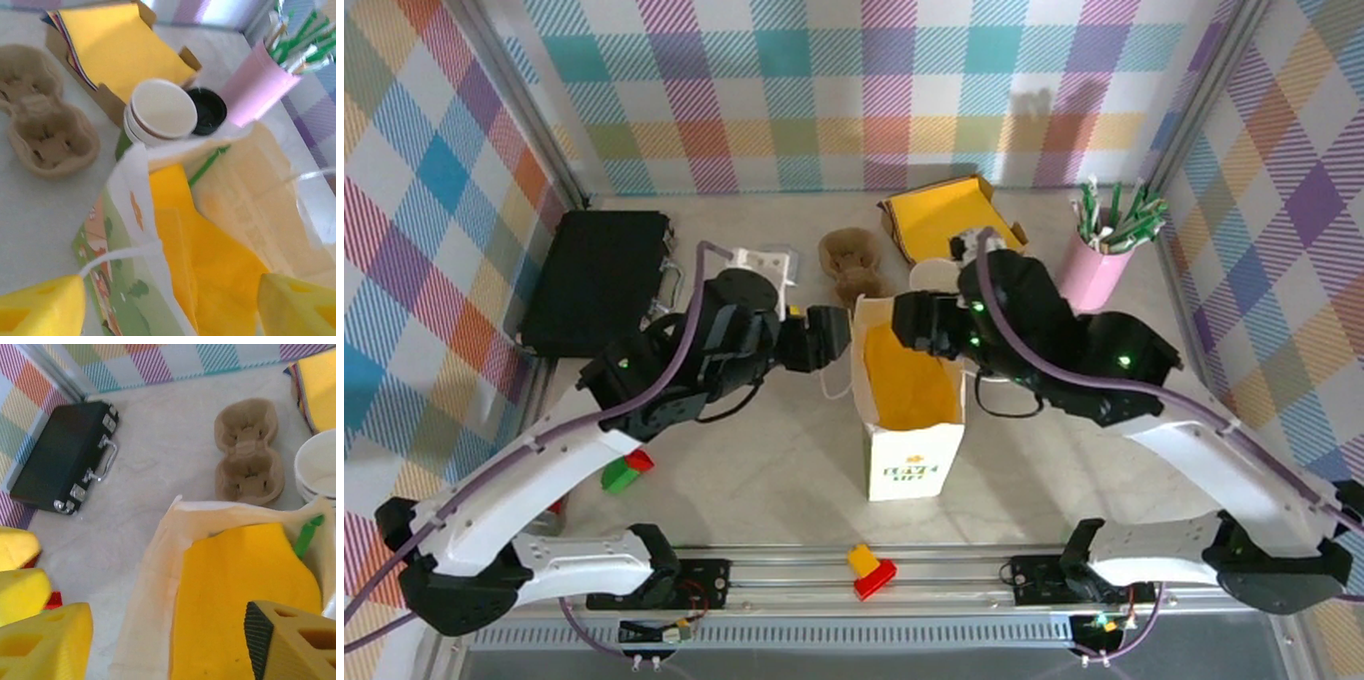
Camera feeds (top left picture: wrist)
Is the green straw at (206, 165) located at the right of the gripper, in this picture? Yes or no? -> Yes.
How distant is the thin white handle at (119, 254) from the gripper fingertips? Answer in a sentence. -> The thin white handle at (119, 254) sits 3.1in from the gripper's fingertips.
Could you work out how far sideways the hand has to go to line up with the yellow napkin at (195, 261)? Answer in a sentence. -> Centering the tool tip on the yellow napkin at (195, 261) calls for a sideways translation of 1.1in right.
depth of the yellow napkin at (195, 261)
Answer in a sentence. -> From where the picture was taken, the yellow napkin at (195, 261) is about 11.8in away.
